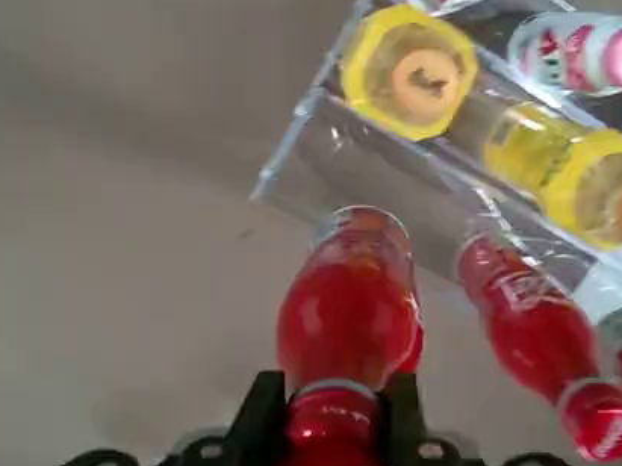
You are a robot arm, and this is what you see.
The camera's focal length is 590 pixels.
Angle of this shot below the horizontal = 72°
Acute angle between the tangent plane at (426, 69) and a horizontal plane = 1°
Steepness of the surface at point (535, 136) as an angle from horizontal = 89°
